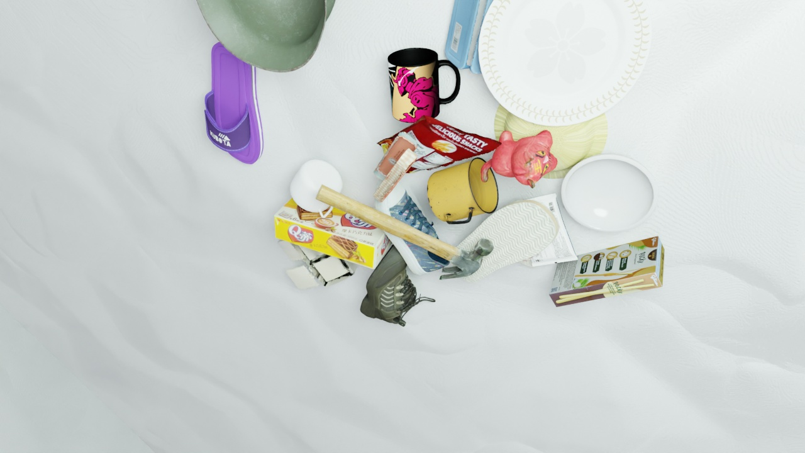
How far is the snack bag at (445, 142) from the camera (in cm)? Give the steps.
Edge pixels: (381, 160), (500, 143)
Actual size across the view ≈ 20.3 cm
Apparent size = √((500 - 381)² + (160 - 143)²) = 120 px
Focal length ≈ 580 px
Distance from the camera = focal length × actual size / apparent size = 580 × 20.3 / 120 = 98.1 cm
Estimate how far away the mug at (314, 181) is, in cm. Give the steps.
Edge pixels: (331, 165), (299, 207)
Actual size across the view ≈ 10.7 cm
Apparent size = √((331 - 299)² + (207 - 165)²) = 53 px
Distance from the camera = focal length × actual size / apparent size = 580 × 10.7 / 53 = 117.1 cm
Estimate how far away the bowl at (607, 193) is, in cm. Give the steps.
Edge pixels: (560, 193), (654, 193)
Actual size across the view ≈ 15.4 cm
Apparent size = 654 - 560 = 94 px
Distance from the camera = focal length × actual size / apparent size = 580 × 15.4 / 94 = 95.0 cm
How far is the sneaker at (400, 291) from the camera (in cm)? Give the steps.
Edge pixels: (391, 247), (434, 301)
Actual size across the view ≈ 15.1 cm
Apparent size = √((434 - 391)² + (301 - 247)²) = 69 px
Distance from the camera = focal length × actual size / apparent size = 580 × 15.1 / 69 = 126.9 cm
